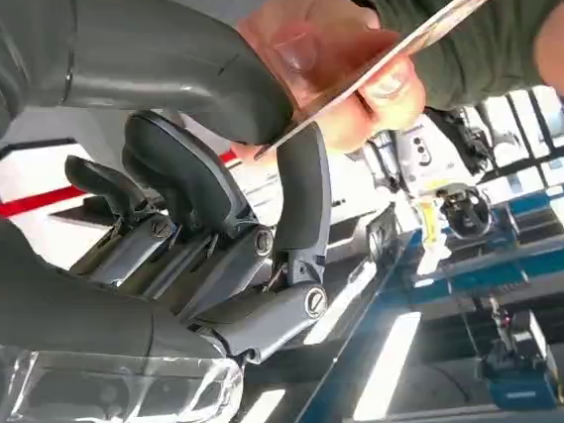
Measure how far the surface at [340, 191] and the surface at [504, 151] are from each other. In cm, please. 673.5 cm
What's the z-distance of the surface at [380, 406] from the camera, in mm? 2608 mm
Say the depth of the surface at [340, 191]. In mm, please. 8419 mm
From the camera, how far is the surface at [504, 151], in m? 1.690 m
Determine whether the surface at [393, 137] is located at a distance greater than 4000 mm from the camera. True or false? false
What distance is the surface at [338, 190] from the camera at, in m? 8.426 m
